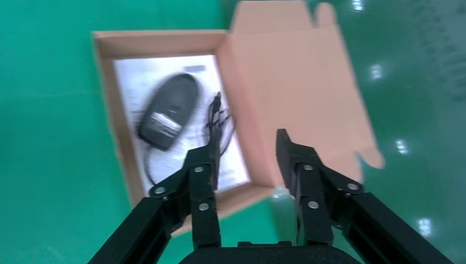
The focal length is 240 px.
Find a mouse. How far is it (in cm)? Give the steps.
Position in the image: (167, 110)
Edges: (149, 143), (191, 76)
Size in pixels = √((191 - 149)² + (143 - 76)²) = 79 px
Real size ≈ 11.5 cm
Distance from the camera = focal length × real size / size in pixels = 240 × 11.5 / 79 = 34.9 cm
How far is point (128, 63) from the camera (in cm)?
33.7
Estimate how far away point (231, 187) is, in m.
0.368
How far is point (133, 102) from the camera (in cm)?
32.8
